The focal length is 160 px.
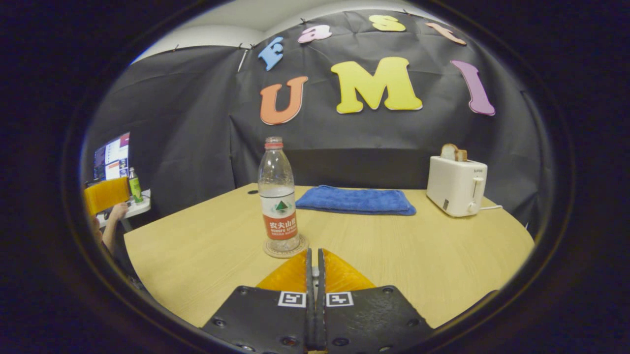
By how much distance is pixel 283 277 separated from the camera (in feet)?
0.309

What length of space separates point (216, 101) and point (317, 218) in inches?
41.03

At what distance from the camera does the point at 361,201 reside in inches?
18.82

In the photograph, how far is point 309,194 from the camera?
0.584 metres

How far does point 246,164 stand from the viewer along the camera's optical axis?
1.085m

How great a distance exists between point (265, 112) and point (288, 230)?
0.890m

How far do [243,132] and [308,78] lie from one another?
0.597 metres

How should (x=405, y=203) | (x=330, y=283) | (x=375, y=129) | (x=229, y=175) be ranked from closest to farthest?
1. (x=330, y=283)
2. (x=405, y=203)
3. (x=375, y=129)
4. (x=229, y=175)

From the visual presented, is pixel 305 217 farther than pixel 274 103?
No

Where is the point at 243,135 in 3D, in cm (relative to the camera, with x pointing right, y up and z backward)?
(-47.5, 44.5, -98.9)

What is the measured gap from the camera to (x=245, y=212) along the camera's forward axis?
514 millimetres

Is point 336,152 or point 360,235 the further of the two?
point 336,152

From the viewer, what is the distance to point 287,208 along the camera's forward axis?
268mm

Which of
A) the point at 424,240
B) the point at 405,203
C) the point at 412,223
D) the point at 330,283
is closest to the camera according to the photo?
the point at 330,283

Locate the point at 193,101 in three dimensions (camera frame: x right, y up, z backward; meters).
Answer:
(-0.831, 0.720, -0.726)

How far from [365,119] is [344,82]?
0.782 feet

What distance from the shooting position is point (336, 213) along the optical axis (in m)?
0.463

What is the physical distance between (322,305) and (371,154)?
0.686 meters

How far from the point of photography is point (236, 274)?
0.224 metres

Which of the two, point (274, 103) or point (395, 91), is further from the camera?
point (274, 103)

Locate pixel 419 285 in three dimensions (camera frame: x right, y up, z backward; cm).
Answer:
(15.9, -15.7, -16.0)

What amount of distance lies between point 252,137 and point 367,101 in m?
0.739

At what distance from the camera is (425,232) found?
0.297 m
